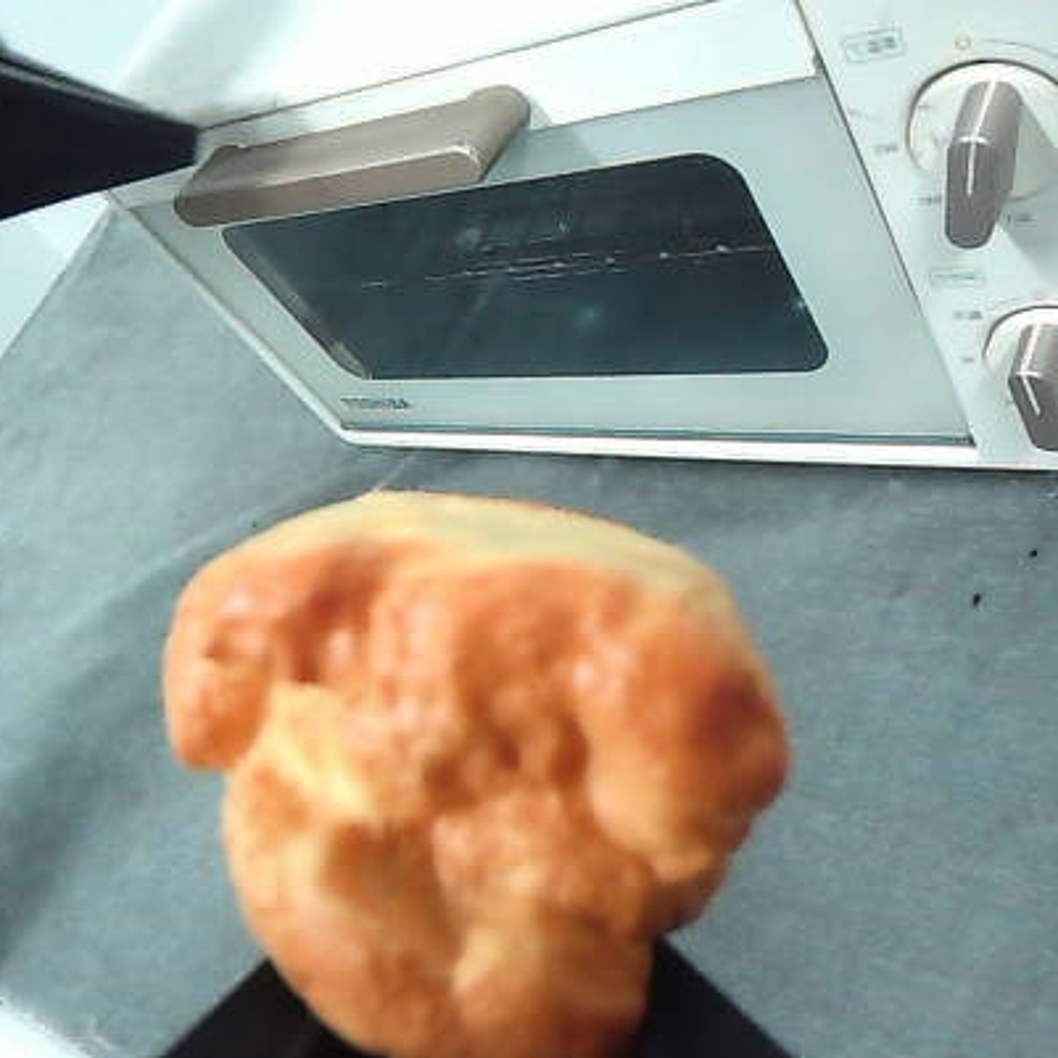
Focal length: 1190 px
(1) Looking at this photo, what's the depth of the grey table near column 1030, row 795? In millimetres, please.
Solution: 338
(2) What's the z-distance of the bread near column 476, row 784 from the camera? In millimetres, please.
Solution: 81
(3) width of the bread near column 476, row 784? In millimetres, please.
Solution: 44
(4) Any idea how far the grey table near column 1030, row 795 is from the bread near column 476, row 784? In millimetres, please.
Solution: 304
